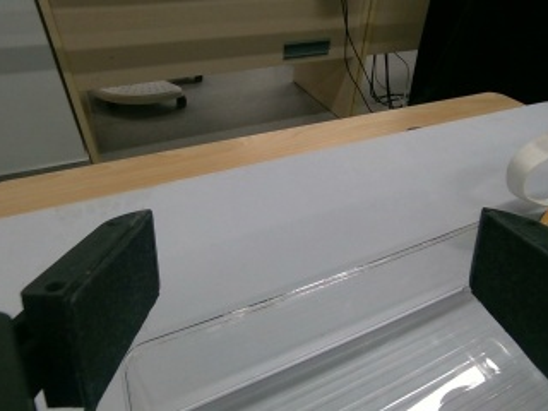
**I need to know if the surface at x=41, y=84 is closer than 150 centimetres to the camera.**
Yep

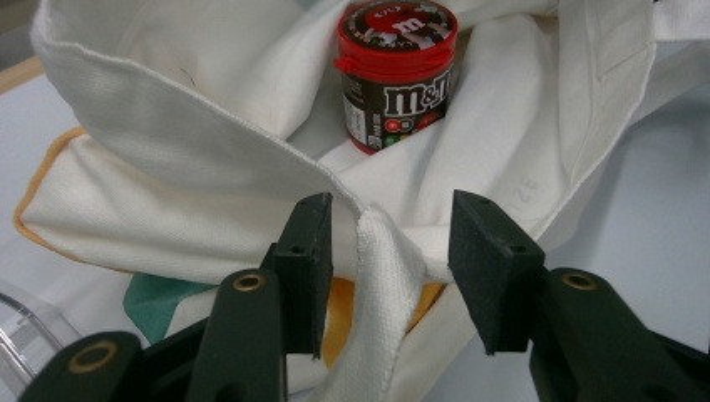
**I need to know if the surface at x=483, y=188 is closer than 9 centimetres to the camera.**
Nope

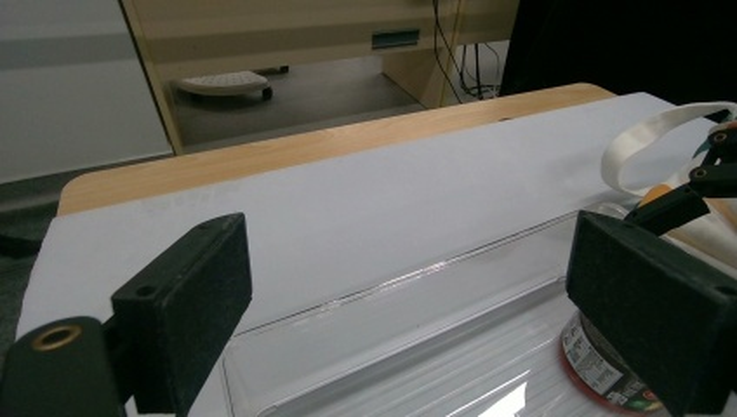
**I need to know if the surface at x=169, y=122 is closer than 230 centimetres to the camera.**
Yep

